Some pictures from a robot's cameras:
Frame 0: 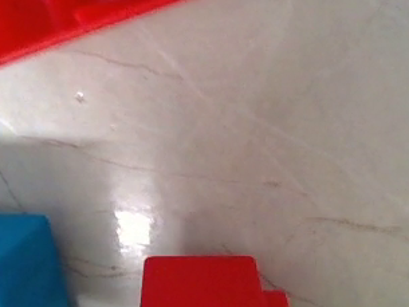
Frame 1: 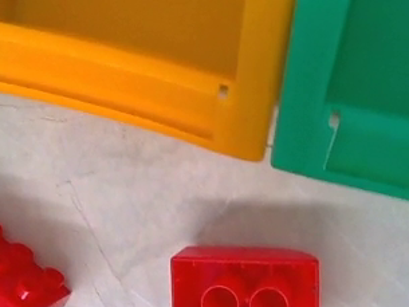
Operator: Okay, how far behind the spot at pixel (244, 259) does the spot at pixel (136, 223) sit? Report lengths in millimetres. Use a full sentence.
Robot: The additional distance from the camera to the spot at pixel (136, 223), beyond the spot at pixel (244, 259), is 34 mm.
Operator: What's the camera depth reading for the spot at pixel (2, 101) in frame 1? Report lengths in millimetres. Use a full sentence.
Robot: The depth of the spot at pixel (2, 101) in frame 1 is 210 mm.
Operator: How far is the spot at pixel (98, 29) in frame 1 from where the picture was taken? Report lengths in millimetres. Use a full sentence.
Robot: From the lens, the spot at pixel (98, 29) in frame 1 is about 194 mm away.
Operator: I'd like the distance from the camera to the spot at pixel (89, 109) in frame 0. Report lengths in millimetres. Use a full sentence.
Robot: The depth of the spot at pixel (89, 109) in frame 0 is 92 mm.
